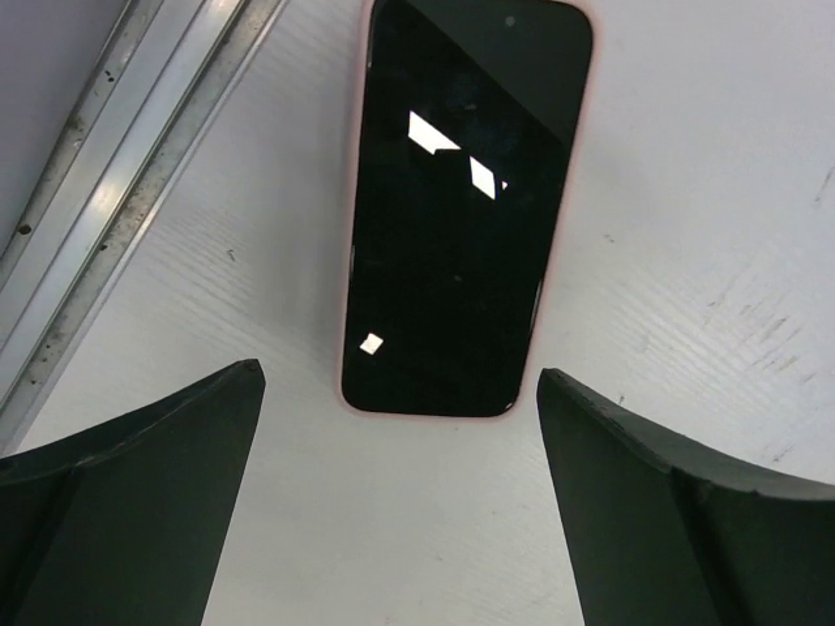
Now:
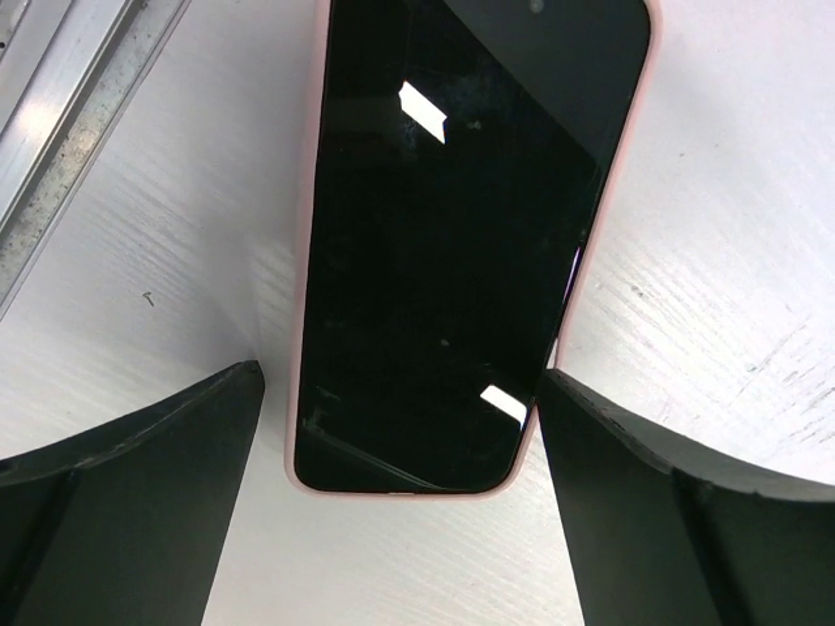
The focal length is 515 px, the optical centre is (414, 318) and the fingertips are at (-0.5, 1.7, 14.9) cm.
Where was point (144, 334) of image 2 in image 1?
[226, 285]
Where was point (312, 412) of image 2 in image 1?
[354, 351]
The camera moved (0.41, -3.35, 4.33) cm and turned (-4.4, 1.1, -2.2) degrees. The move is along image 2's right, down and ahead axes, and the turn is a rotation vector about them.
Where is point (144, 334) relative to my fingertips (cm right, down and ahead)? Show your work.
Same point in image 1: (226, 285)
Lens distortion: small
Corrected for the turn = (226, 285) rotated by (4.4, -1.1, 2.2) degrees = (215, 237)
Shift in y = 237 − 334 = -97 px
Pixels from centre = 237 − 318 = -81 px
Depth = (focal length × move down − pixels from centre × move ahead) ÷ shift = (515 × (-3.35) − (-81) × 4.33) ÷ (-97) = (-1725.25 − (-350.73)) ÷ (-97) = -1374.52 ÷ (-97) = 14.2 cm
Right of the camera = (x − centre x) × depth ÷ focal length = (144 − 414) × 14.2 ÷ 515 = -7.4 cm
Down from the camera = (y − centre y) × depth ÷ focal length = (334 − 318) × 14.2 ÷ 515 = 0.4 cm
From the fingertips = (right, down, depth) − fingertips = (-7.4, 0.4, 14.2) − (-0.5, 1.7, 14.9) = (-6.9, -1.3, -0.7) cm
Between the fingers? no
